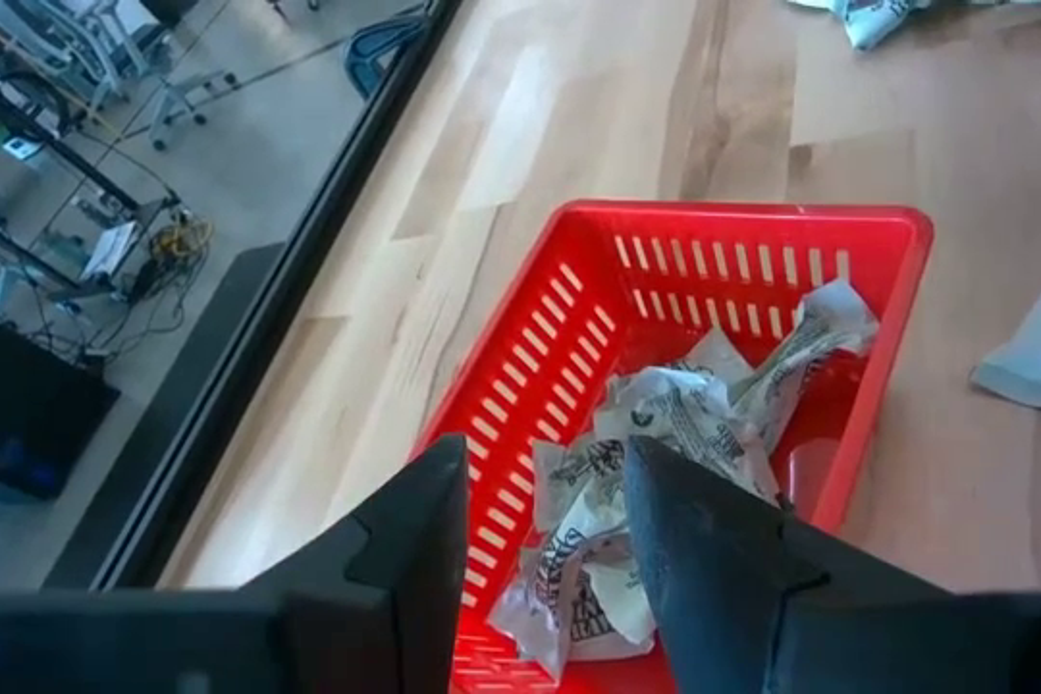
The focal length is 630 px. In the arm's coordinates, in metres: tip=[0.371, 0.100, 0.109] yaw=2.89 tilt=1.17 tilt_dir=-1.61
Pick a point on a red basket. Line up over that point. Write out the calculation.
Red basket: pixel (646, 270)
Where the gripper would land: (697, 645)
Offset right in the picture ~ 0.019 m, after correcting for the viewing angle (in raw pixels, the point is left of the landing spot)
Offset up in the picture ~ 0.108 m
Picture right, in the arm's axes = (cos(yaw), sin(yaw)) = (cos(2.89), sin(2.89)) = (-0.969, 0.249)
Picture up, in the arm's axes = (-sin(yaw), cos(yaw)) = (-0.249, -0.969)
Move = offset right * picture right + offset up * picture up = 0.019 * (-0.969, 0.249) + 0.108 * (-0.249, -0.969) = (-0.045, -0.100) m
New position = tip + move = (0.371, 0.100) + (-0.045, -0.100) = (0.326, 0.000) m
Length of the move = sqrt((-0.045)**2 + (-0.100)**2) = 0.110 m
Lined up to begin with (within 0.02 m)? 0.110 >= 0.02, so no
